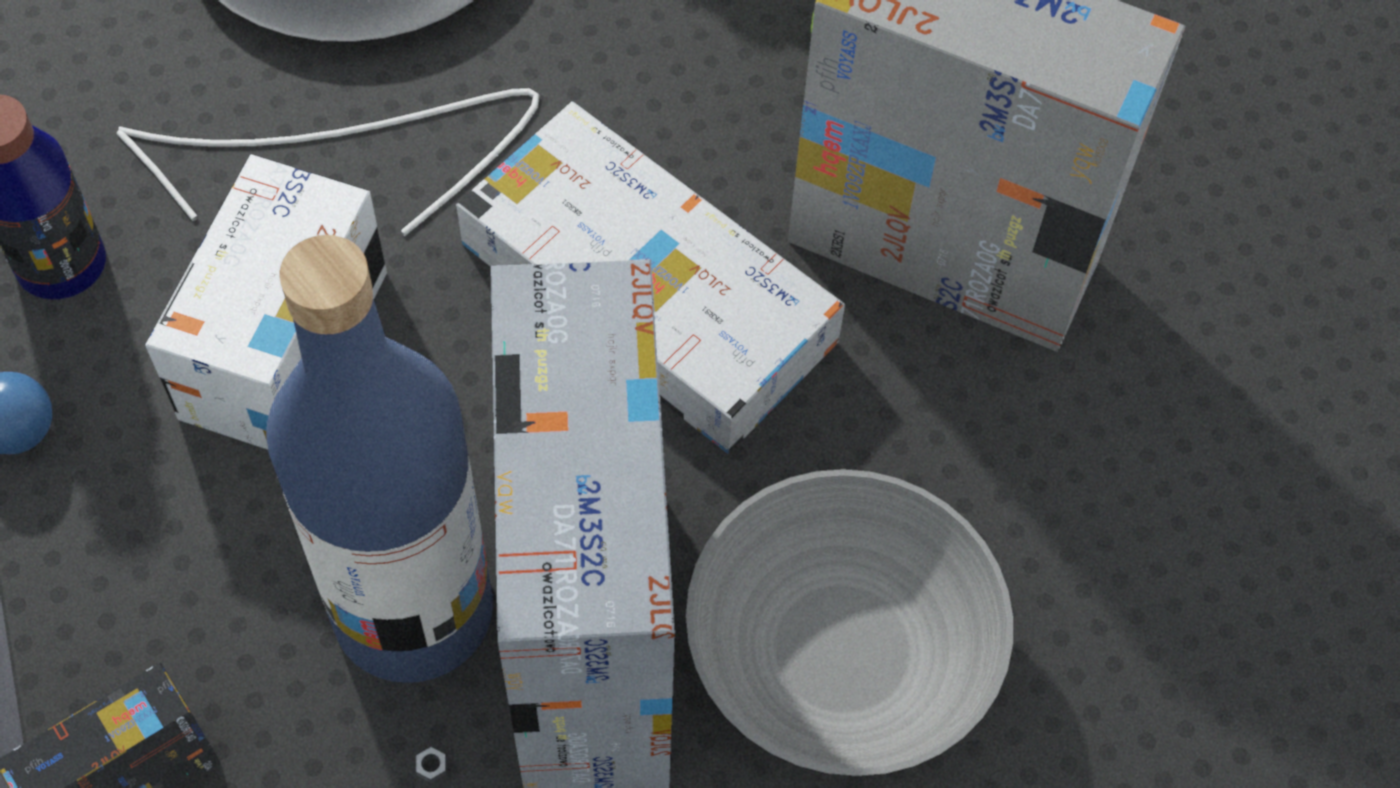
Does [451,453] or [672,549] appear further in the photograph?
[672,549]

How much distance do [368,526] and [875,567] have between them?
27.9cm

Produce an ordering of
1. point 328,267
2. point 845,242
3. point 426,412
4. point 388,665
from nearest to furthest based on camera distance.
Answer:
point 328,267 → point 426,412 → point 388,665 → point 845,242

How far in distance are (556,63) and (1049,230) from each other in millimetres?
309

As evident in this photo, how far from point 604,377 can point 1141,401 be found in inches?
13.62

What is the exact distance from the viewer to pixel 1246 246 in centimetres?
106.6

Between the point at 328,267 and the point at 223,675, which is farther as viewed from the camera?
the point at 223,675

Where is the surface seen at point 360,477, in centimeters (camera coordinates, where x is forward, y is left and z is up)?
(76.6, 12.8, -3.2)

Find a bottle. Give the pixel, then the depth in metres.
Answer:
(377,476), 0.767 metres

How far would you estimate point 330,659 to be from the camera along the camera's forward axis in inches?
37.23

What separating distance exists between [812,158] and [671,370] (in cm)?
12.4

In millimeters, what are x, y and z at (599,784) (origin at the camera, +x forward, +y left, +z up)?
(898, 44, -173)

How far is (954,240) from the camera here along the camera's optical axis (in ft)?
3.25

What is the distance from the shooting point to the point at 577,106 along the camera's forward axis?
41.35 inches

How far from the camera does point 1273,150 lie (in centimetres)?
109.5

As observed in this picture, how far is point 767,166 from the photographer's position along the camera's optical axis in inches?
42.62

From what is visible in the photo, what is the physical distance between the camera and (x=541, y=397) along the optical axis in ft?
2.58

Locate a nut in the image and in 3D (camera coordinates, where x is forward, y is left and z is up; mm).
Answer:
(429, 755), at (920, 123, -164)

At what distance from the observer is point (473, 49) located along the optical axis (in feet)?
3.66
